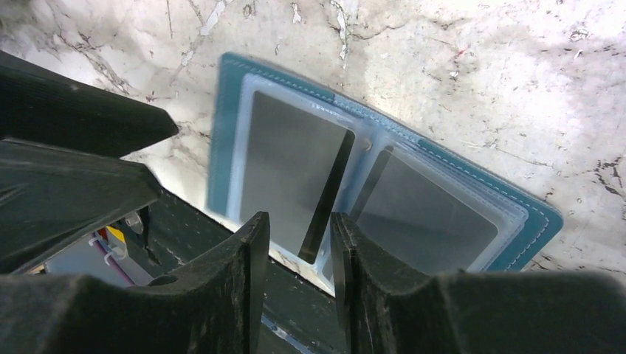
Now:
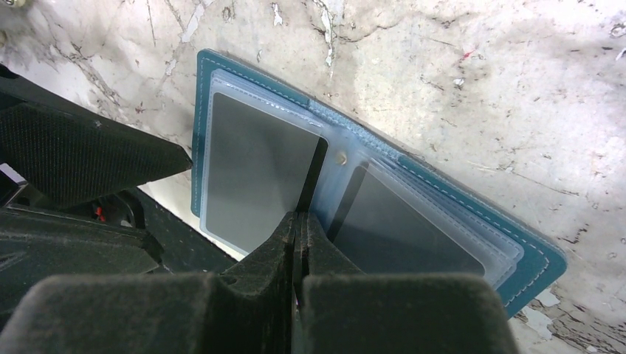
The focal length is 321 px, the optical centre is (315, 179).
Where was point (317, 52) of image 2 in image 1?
[332, 47]
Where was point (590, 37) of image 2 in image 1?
[556, 40]
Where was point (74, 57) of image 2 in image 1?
[81, 47]
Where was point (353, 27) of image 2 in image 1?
[365, 27]
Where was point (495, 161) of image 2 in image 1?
[482, 139]
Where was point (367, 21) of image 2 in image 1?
[378, 21]
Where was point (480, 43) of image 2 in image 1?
[472, 42]
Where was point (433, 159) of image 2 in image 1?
[431, 139]
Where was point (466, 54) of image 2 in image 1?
[461, 51]
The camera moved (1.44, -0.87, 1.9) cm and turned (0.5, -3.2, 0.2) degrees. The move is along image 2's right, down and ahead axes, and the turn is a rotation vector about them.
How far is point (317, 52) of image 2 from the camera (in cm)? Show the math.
Match in image 1: (332, 47)
Lens distortion: small
With the camera's turn undone = (332, 47) rotated by (-0.5, 3.2, -0.2) degrees = (350, 50)
Disparity in x = 350 - 317 = 33 px
Pixels from centre = 350 - 315 = 35 px
Depth = (focal length × move right - pixels from centre × move ahead) / disparity = (321 × 1.44 - 35 × 1.9) / 33 = (462.24 - 66.5) / 33 = 395.74 / 33 = 12.0 cm
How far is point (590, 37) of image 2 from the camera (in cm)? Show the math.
Match in image 1: (556, 40)
Lens distortion: small
With the camera's turn undone = (556, 40) rotated by (-0.5, 3.2, -0.2) degrees = (584, 36)
Disparity in x = 584 - 590 = -6 px, too small to triangulate
Depth by eye ≈ 7.6 cm
